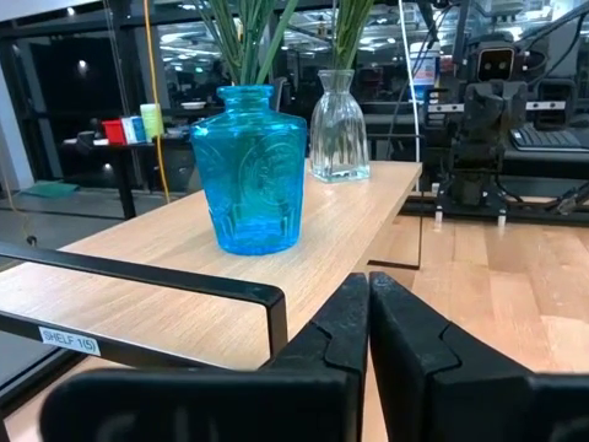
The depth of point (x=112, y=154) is 252.6 centimeters.
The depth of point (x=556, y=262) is 52.5 centimeters.
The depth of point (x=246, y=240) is 25.0 centimeters.
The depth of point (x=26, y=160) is 435.3 centimeters.
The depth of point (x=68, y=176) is 440.4 centimeters.
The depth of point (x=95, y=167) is 427.9 centimeters.
